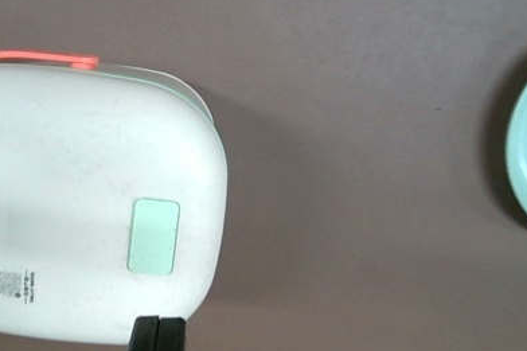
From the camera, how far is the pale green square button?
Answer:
About 28.5 centimetres.
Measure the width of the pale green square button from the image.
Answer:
About 2.5 centimetres across.
